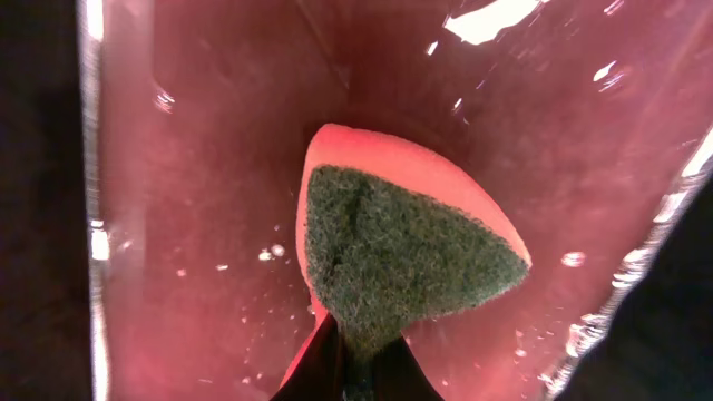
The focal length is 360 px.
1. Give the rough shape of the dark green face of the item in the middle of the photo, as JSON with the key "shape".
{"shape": "triangular"}
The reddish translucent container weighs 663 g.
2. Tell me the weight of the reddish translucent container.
663 g
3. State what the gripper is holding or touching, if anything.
The gripper appears to be holding a red and dark green sponge.
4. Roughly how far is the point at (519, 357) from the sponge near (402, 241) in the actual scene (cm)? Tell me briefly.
roughly 8.7 centimetres
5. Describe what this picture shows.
A close-up of a red and dark green sponge at the tip of a dark gripper, in front of a shiny, reddish, translucent surface with bright reflections.
